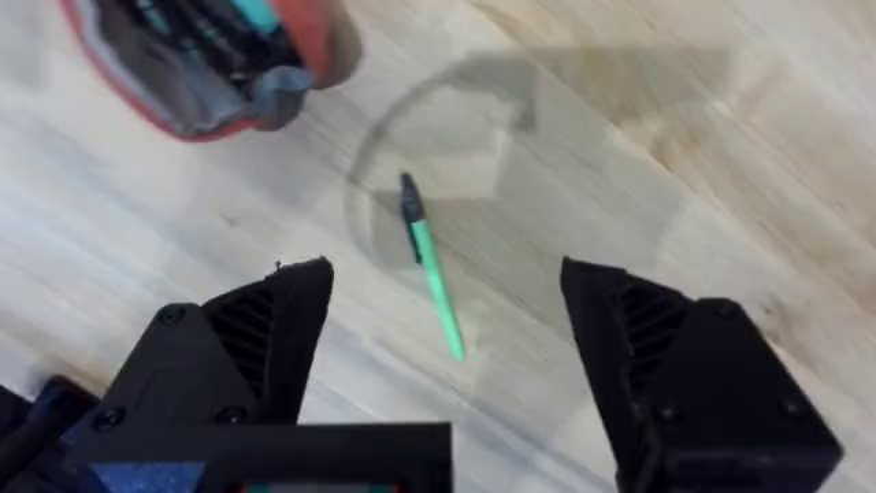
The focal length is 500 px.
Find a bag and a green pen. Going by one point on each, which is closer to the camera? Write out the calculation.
Bag: at (205, 62), depth: about 29.0 cm
Green pen: at (431, 271), depth: about 35.3 cm
Depths: 29.0 < 35.3
Closer: bag
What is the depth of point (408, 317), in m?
0.372
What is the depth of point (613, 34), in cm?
30.6
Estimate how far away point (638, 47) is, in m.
0.307
